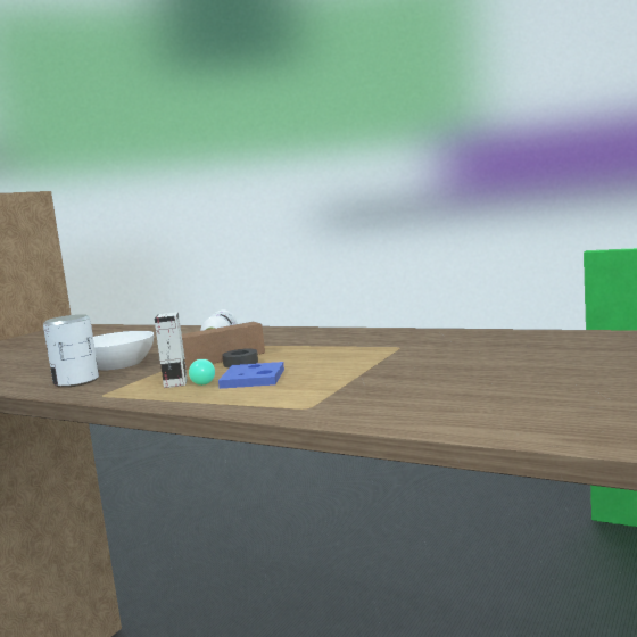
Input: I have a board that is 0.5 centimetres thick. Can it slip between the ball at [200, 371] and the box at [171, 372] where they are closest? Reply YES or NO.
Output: YES
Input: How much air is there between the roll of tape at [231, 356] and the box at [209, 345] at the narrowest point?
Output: 1.0 centimetres
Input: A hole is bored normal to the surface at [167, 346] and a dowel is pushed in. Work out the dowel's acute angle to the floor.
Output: 0°
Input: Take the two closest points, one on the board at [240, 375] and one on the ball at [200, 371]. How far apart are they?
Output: 1.3 centimetres
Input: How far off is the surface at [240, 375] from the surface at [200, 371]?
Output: 6.0 centimetres
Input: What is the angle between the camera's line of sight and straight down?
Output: 80°
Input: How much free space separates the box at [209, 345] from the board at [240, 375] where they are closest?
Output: 9.5 centimetres
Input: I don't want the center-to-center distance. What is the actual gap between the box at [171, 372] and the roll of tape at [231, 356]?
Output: 8.1 centimetres
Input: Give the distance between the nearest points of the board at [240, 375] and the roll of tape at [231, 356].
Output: 3.6 centimetres
